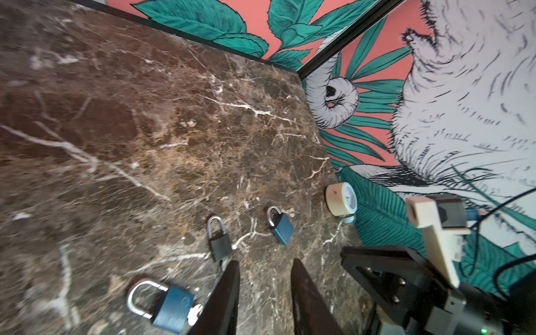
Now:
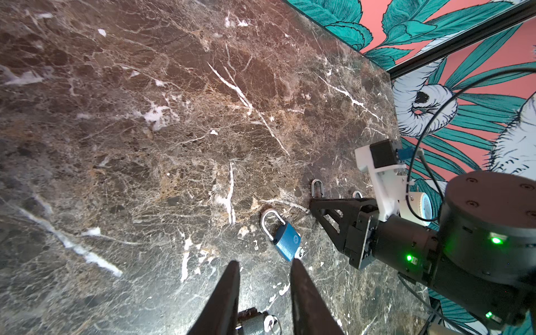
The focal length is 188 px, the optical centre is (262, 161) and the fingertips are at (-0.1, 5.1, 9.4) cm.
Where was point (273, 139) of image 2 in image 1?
[140, 189]
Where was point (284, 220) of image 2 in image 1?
[167, 285]
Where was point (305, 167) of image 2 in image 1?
[197, 205]
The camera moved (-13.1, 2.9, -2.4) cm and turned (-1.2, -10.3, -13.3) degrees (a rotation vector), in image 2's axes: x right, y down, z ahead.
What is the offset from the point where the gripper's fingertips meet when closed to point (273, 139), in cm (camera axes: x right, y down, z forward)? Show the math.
Same point in image 1: (140, 189)
Lens distortion: small
Corrected for the turn = (140, 189) rotated by (1.2, 10.3, 13.3) degrees = (181, 160)
Shift in x = 181 - 273 = -92 px
Pixels from centre = 181 - 262 = -81 px
Depth = (focal length × move right - pixels from centre × move ahead) / shift = (188 × (-13.1) - (-81) × (-2.4)) / (-92) = (-2462.8 - 194.4) / (-92) = -2657.2 / (-92) = 28.9 cm
Right of the camera ≈ 1.7 cm
Down from the camera ≈ -3.2 cm
From the fingertips = (right, down, depth) - fingertips = (1.7, -3.2, 28.9) - (-0.1, 5.1, 9.4) = (1.8, -8.3, 19.5) cm
Between the fingers? no
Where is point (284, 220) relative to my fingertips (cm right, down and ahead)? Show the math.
Same point in image 1: (167, 285)
Lens distortion: small
Corrected for the turn = (167, 285) rotated by (1.2, 10.3, 13.3) degrees = (184, 251)
Shift in x = 184 - 284 = -100 px
Pixels from centre = 184 - 262 = -78 px
Depth = (focal length × move right - pixels from centre × move ahead) / shift = (188 × (-13.1) - (-78) × (-2.4)) / (-100) = (-2462.8 - 187.2) / (-100) = -2650 / (-100) = 26.5 cm
Right of the camera ≈ 3.0 cm
Down from the camera ≈ 7.8 cm
From the fingertips = (right, down, depth) - fingertips = (3.0, 7.8, 26.5) - (-0.1, 5.1, 9.4) = (3.1, 2.7, 17.1) cm
Between the fingers? no
